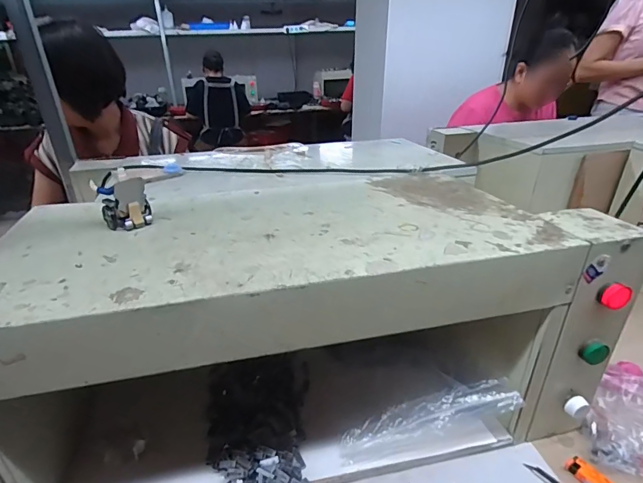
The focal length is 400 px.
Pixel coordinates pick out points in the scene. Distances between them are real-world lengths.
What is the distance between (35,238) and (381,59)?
1.901m

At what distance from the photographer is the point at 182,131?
1229 mm

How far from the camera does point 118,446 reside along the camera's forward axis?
0.459 metres

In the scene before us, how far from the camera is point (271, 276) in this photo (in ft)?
1.129

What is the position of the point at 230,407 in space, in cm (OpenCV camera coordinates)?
(-12.0, 22.0, 50.7)

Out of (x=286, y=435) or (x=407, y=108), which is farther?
(x=407, y=108)

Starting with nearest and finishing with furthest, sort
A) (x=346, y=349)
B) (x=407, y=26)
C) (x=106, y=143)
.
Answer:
(x=346, y=349)
(x=106, y=143)
(x=407, y=26)

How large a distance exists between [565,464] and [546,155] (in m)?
0.568

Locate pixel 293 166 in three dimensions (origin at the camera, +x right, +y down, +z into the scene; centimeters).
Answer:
(-5.1, -13.0, 71.8)

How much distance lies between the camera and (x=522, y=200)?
87.7 centimetres

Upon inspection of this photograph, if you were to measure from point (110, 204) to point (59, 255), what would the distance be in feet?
0.265

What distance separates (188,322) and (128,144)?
1.007 m

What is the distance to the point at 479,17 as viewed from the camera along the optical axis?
6.301 feet

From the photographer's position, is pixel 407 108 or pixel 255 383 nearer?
pixel 255 383

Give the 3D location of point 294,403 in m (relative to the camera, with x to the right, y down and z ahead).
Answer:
(-0.038, 0.224, 0.533)

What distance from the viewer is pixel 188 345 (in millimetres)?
327

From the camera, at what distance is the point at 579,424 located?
52.6 centimetres

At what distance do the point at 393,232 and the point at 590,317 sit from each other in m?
0.236

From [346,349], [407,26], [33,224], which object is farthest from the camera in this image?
[407,26]

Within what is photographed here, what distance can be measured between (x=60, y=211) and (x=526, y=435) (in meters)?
0.646

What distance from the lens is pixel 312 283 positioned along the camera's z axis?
337 millimetres

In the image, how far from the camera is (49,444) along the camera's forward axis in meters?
0.432

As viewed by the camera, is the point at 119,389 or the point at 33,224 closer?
the point at 33,224
